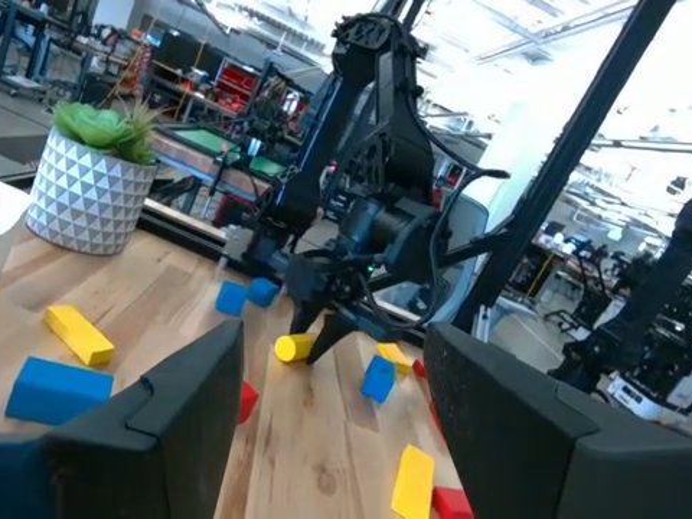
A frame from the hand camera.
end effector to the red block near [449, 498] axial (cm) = 22.3
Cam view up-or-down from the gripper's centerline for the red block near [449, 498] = down
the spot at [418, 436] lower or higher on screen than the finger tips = lower
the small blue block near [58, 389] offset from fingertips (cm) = left by 17.4, then down by 13.1, then forward by 16.8
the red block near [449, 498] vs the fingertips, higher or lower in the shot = lower
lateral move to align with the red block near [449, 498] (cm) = right by 12.3
